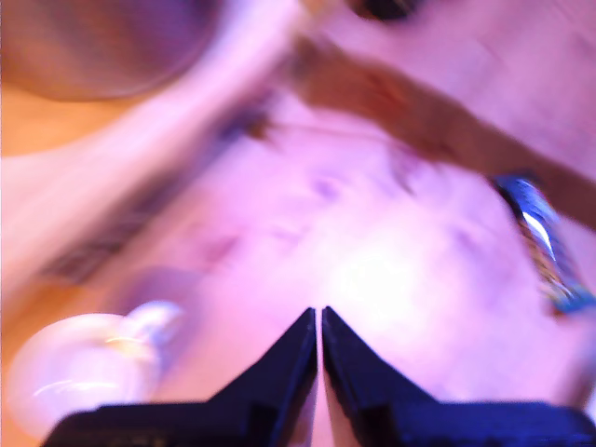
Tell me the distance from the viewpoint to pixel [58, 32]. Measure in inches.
8.6
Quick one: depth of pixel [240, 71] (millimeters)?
318
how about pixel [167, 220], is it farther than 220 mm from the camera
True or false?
True
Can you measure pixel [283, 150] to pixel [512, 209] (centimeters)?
25.6
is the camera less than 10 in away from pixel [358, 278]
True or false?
False
